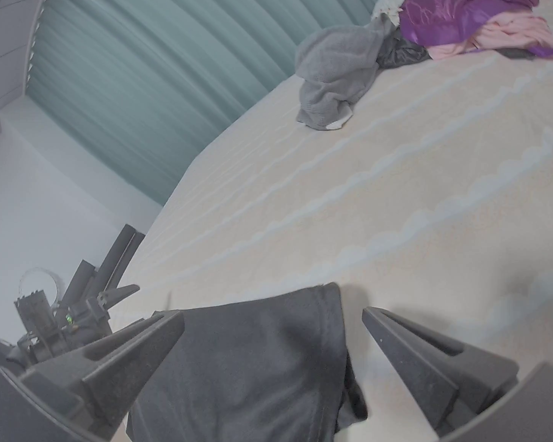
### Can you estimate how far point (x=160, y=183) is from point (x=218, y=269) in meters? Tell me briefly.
Approximately 2.36 meters.

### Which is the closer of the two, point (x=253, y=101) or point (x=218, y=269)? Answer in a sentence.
Point (x=218, y=269) is in front.

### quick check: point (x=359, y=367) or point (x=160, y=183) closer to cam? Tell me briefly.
Closer: point (x=359, y=367)

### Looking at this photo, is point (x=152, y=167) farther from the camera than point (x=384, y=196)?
Yes

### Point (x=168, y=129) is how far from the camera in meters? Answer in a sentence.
That's 1.58 meters.

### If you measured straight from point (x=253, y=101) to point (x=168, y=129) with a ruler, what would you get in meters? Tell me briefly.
Best guess: 0.86 meters.

